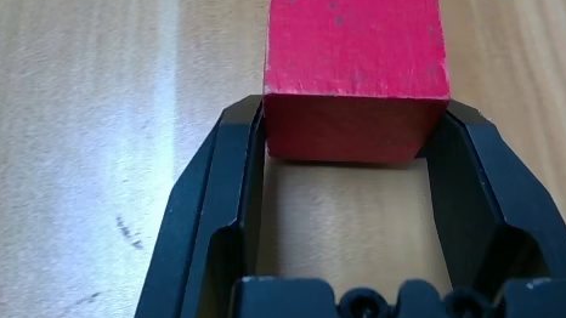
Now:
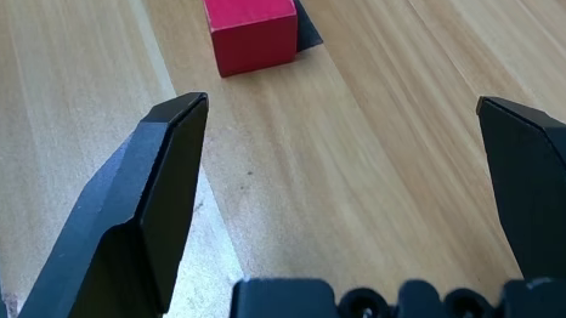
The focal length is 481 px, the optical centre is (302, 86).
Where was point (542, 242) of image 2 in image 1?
on the gripper
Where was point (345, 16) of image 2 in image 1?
[498, 116]
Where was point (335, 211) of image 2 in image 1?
out of view
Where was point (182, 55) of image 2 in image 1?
[208, 100]
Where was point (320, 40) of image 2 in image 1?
hidden
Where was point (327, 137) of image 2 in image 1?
out of view
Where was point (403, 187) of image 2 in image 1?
out of view
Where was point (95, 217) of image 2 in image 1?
on the gripper
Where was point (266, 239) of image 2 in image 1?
out of view
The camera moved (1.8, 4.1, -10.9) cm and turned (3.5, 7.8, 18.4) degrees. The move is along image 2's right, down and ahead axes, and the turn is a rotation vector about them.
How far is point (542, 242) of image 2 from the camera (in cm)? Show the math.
Match in image 1: it moves with the camera, so can't triangulate
Depth ≈ 9.5 cm
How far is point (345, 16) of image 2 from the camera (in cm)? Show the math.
Match in image 1: (498, 116)
Lens distortion: small
Without the rotation = (498, 116) rotated by (-3.5, -7.8, -18.4) degrees = (431, 92)
Disparity in x = 431 − 345 = 86 px
Pixels from centre = 431 − 302 = 129 px
Depth = (focal length × move right − pixels from centre × move ahead) / disparity = (481 × 1.8 − 129 × (-10.9)) / 86 = (865.8 − (-1406.1)) / 86 = 2271.9 / 86 = 26.4 cm
